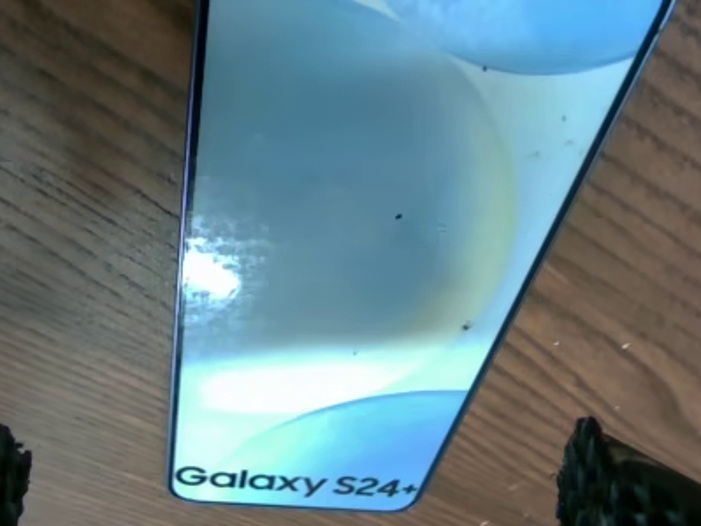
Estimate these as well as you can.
Would moving the gripper 57 millimetres in its pointing direction leave it still before the phone? no
For alignment with the phone, how much vertical motion in the tool frame does the gripper need? I need it in mm. Roughly is fine. Digits only. Positive means up. 58
How far must I translate sideways so my jaws align with the phone? I need it in mm. Roughly is fine. Digits only. Positive means left. -21
